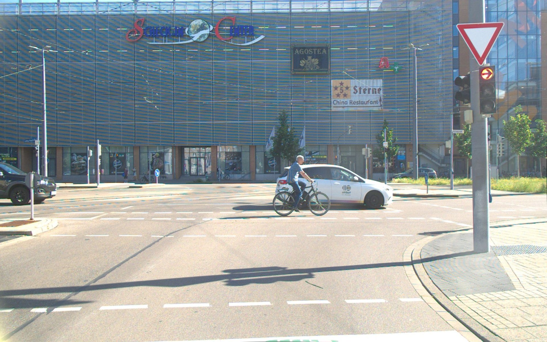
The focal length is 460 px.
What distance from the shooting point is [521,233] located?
10452 mm

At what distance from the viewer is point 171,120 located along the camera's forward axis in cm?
6316

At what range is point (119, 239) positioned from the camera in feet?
31.1

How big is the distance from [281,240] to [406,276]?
142 inches

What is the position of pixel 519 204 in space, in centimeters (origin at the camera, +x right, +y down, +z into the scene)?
(943, 136, 1796)

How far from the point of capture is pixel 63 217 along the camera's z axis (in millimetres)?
13442

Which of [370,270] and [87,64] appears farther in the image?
[87,64]

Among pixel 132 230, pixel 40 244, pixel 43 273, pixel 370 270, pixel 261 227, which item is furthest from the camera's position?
pixel 261 227

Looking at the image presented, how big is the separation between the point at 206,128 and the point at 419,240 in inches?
2163

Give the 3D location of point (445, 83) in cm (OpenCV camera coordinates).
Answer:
(2277, -1094, 6247)

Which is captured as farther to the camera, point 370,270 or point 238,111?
point 238,111

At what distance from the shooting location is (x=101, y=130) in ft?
208

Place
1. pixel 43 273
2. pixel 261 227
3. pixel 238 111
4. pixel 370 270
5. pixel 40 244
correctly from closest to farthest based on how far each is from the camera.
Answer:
pixel 43 273, pixel 370 270, pixel 40 244, pixel 261 227, pixel 238 111

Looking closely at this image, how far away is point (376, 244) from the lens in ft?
30.8

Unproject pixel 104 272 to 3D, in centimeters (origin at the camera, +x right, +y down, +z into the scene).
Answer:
(-249, 143, 661)

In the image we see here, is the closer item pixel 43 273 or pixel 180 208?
pixel 43 273

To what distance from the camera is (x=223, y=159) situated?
63.7 meters

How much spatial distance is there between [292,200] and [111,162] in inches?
2150

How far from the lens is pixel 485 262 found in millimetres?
7380

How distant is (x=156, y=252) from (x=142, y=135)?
5753 cm

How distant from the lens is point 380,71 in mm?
62648

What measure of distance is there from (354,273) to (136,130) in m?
60.3

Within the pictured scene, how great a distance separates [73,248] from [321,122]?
5575 cm
